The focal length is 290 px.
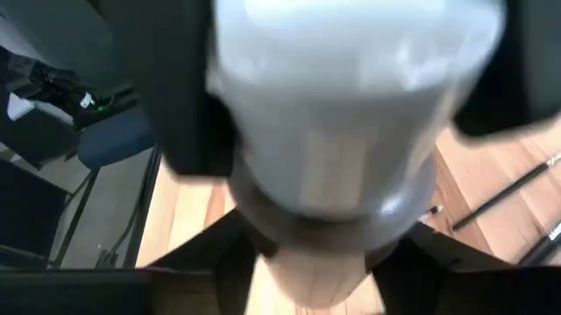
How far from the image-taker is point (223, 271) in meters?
0.06

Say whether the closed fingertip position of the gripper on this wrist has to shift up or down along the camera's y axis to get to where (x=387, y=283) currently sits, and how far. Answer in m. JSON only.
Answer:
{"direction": "down", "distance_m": 0.019}

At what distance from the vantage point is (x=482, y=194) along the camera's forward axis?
0.27 metres

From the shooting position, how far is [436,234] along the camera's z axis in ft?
0.24

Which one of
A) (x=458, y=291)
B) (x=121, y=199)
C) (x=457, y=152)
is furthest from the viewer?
(x=121, y=199)

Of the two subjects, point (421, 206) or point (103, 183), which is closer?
point (421, 206)

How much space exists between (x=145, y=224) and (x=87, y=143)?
108.5cm

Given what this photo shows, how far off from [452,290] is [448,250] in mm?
10

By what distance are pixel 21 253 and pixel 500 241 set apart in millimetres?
1975

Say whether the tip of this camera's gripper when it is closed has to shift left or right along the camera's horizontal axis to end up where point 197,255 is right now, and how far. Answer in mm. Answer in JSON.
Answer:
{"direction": "left", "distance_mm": 30}

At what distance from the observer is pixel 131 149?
1188 millimetres

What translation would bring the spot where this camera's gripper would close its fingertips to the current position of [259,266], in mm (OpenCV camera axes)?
(-40, 103, 204)

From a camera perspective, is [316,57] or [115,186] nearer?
[316,57]

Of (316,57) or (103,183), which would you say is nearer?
(316,57)

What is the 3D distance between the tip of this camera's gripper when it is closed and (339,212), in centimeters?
5.4

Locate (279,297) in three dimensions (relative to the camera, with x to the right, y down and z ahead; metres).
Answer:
(-0.007, 0.142, 0.287)

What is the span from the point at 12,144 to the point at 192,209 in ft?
8.05

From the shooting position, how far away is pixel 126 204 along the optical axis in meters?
1.59

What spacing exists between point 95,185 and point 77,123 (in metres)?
1.37

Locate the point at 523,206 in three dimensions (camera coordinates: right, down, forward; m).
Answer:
(0.214, 0.044, 0.253)

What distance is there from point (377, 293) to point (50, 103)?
73.1cm

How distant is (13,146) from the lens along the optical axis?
202.9 cm

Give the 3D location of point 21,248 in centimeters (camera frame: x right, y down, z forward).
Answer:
(-135.6, 46.8, 144.3)

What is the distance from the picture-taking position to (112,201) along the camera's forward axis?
1.65 m

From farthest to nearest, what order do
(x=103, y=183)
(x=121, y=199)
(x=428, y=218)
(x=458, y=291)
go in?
(x=103, y=183), (x=121, y=199), (x=428, y=218), (x=458, y=291)

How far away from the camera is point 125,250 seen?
399 mm

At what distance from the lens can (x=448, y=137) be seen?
31.9 centimetres
